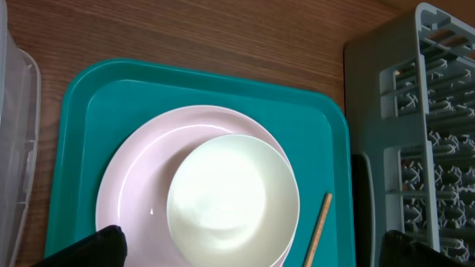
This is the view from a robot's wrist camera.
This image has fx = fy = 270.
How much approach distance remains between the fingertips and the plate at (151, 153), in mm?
138mm
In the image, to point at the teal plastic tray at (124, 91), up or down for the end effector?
up
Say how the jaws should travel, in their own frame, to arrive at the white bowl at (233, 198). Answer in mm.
left: 20mm, down: 93mm, forward: 147mm
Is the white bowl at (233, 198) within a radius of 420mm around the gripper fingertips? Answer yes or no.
yes
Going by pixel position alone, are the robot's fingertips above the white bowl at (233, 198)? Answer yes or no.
no
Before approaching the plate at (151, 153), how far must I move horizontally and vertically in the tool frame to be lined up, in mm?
left: 90mm, down: 38mm
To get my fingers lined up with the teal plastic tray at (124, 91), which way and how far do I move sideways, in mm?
left: 118mm
